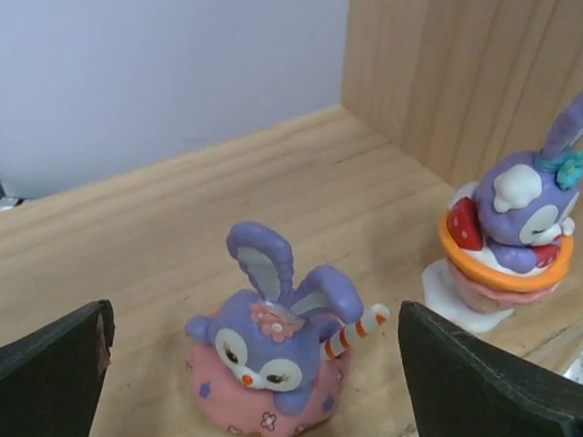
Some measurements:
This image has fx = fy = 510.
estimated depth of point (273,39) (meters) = 0.480
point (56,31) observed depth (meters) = 0.494
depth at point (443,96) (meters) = 0.265
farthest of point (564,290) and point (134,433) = point (564,290)
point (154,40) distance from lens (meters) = 0.492
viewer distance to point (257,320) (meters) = 0.143
